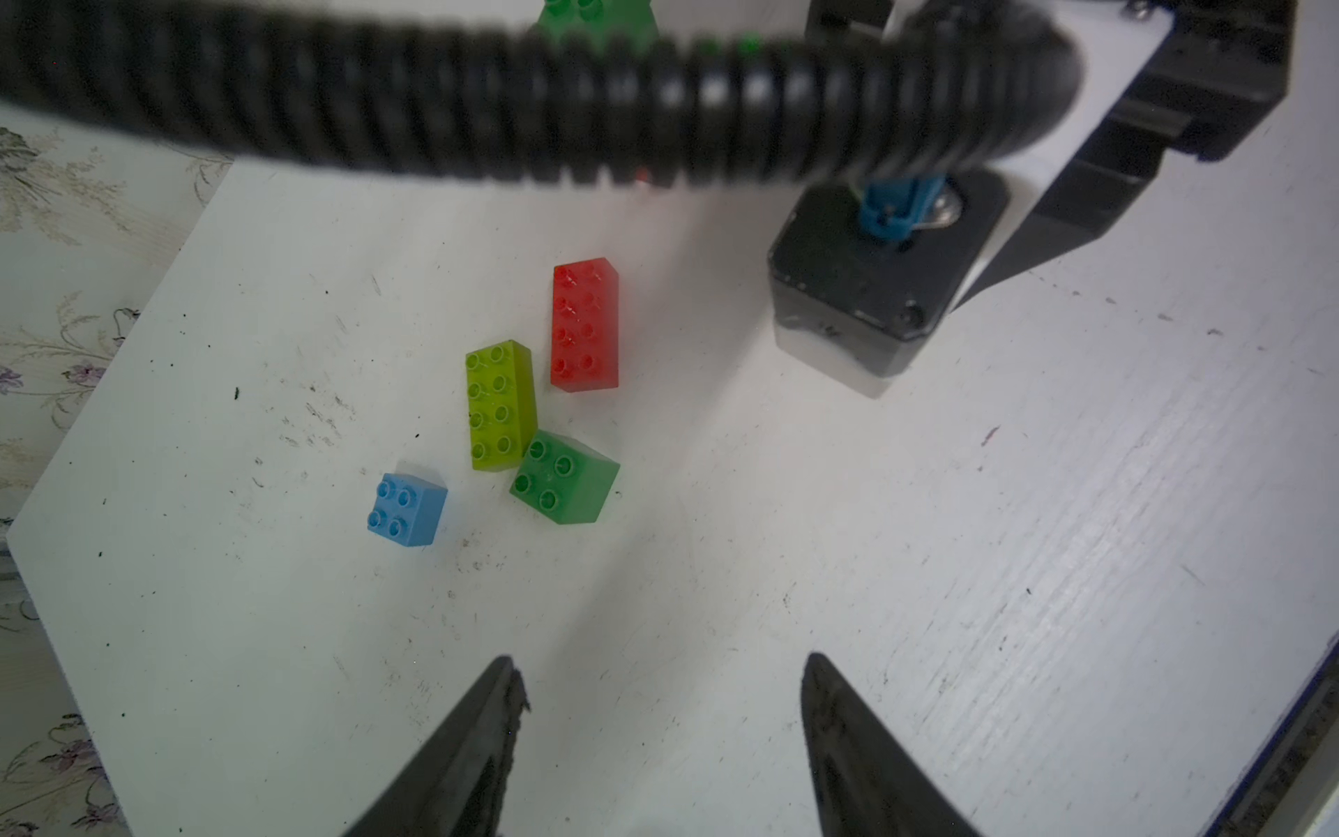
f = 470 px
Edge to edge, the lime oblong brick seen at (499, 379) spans 36 mm.
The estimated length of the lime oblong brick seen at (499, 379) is 65 mm.
